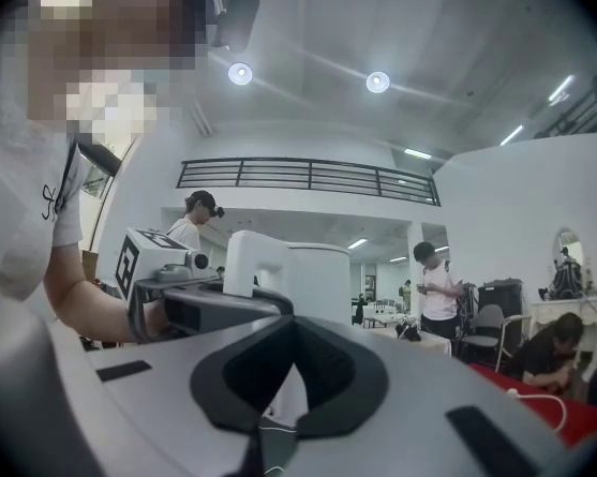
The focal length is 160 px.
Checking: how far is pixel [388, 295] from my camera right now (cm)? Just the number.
430
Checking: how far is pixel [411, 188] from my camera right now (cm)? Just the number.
301
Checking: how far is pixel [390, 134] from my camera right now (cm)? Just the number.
347
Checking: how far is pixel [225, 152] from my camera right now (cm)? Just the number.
334
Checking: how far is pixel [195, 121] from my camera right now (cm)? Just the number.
322
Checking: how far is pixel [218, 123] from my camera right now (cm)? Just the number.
356
